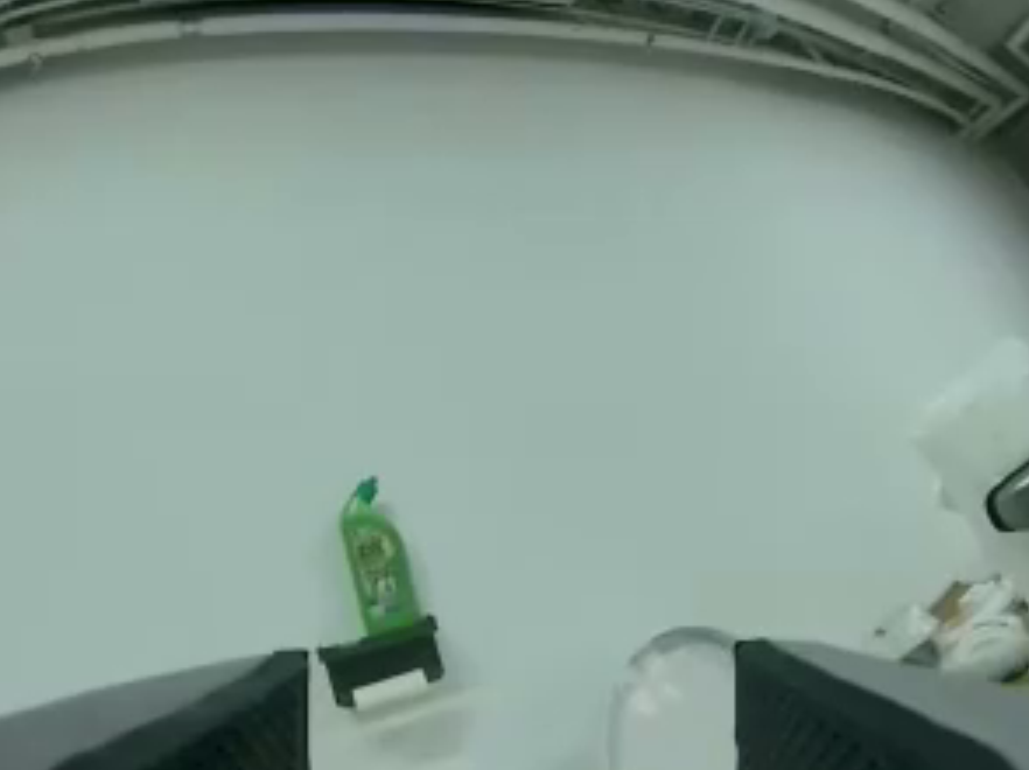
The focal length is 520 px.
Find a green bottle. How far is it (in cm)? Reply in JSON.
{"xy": [372, 544], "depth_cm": 76.6}
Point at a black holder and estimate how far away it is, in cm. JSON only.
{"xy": [372, 659], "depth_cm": 70.4}
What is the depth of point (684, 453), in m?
1.05
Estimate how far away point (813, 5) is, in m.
1.48
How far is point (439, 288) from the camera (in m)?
1.03
